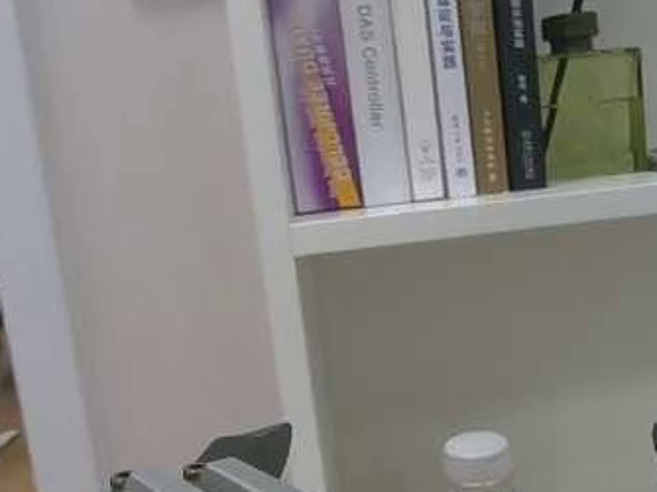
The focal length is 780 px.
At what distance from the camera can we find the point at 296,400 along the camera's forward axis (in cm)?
44.5

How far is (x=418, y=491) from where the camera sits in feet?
2.309

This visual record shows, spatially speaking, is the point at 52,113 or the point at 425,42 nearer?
the point at 425,42

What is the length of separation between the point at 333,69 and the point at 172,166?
24.2 centimetres

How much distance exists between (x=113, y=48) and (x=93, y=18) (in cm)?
2.8

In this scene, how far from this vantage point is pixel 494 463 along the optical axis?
440mm

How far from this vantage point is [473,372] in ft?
2.277

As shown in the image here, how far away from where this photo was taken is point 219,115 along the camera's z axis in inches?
26.48

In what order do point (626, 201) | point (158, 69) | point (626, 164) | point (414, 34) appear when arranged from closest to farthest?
point (626, 201) → point (414, 34) → point (626, 164) → point (158, 69)

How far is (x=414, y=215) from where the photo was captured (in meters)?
0.436

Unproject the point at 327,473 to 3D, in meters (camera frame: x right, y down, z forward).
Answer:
(0.000, 0.146, 0.500)

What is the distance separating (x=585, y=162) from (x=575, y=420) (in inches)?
10.88

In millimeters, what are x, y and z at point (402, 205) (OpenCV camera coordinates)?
(47, -25, 487)

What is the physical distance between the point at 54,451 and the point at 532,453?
16.72 inches

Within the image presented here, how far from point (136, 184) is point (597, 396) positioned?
0.453 m

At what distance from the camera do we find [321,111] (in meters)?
0.486

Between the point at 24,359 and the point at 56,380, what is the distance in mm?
32

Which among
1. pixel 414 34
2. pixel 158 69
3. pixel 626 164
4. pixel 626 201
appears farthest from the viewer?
pixel 158 69

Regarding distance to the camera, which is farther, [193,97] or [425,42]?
[193,97]

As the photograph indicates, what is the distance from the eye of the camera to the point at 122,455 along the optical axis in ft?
2.340

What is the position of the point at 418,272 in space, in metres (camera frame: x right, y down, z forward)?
(0.080, 0.024, 0.683)

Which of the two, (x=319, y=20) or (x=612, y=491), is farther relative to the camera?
(x=612, y=491)

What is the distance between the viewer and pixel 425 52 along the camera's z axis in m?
0.474
